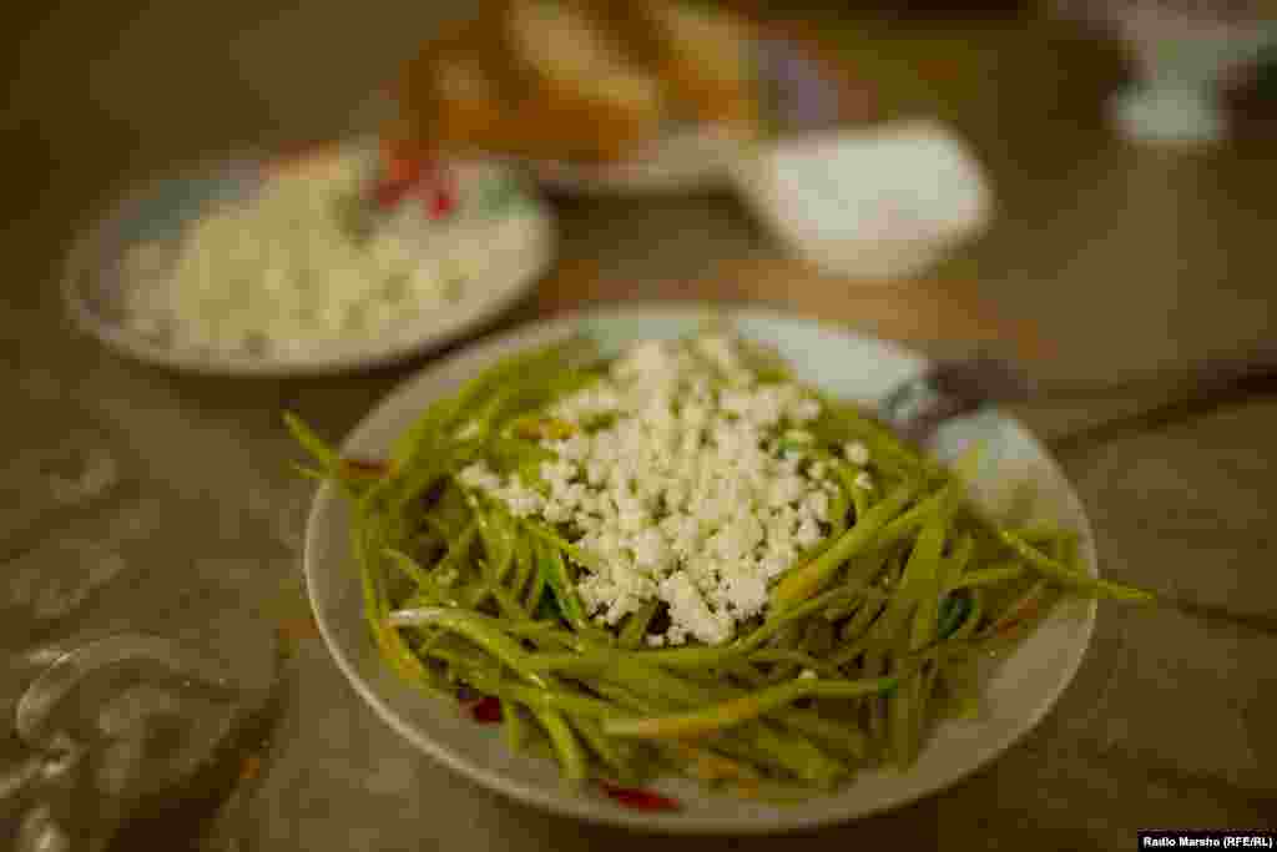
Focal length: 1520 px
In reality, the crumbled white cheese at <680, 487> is 0.10 m wide.
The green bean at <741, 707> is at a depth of 0.36 m.
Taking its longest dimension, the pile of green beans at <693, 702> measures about 0.21 m.
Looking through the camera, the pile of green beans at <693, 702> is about 0.37 m away.
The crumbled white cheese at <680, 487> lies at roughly 0.42 m from the camera.
